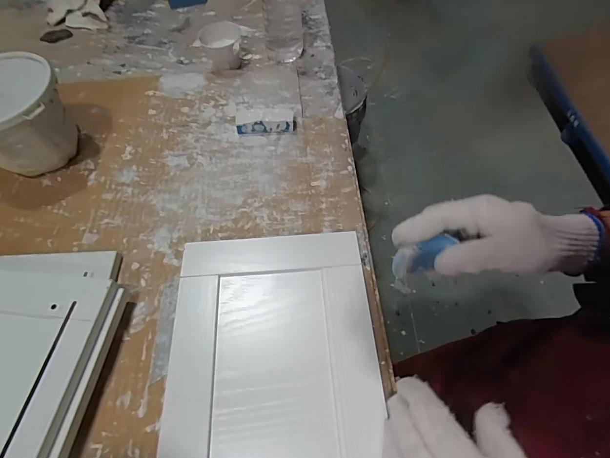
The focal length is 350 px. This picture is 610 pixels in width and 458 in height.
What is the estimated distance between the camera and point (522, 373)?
349 millimetres

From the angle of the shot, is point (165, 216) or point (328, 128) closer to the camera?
point (165, 216)

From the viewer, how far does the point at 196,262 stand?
13.51 inches

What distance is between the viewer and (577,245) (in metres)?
0.27

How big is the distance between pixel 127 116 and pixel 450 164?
131.1 centimetres

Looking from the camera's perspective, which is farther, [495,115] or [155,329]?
[495,115]

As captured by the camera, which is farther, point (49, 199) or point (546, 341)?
point (49, 199)

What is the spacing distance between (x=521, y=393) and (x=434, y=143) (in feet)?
4.48

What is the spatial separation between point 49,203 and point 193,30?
15.34 inches

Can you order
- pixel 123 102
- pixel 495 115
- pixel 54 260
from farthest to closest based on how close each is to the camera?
pixel 495 115, pixel 123 102, pixel 54 260

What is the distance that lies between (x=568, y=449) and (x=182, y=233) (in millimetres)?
390

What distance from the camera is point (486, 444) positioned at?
0.21 meters

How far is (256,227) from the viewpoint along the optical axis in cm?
38.1

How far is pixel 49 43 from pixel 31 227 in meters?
0.40

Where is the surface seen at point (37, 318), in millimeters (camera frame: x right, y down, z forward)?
(-230, 76, 297)

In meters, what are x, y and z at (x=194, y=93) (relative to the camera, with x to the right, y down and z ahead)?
(-0.160, -0.198, 0.504)

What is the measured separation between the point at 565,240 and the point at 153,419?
362 mm

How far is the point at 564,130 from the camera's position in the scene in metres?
1.47

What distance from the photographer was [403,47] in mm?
1673

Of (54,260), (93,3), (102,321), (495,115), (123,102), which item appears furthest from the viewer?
(495,115)

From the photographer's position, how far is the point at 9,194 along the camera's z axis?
41.5 centimetres

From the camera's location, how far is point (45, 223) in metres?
0.39

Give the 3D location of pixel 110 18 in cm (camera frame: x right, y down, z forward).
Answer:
(-35.5, -38.4, 63.1)
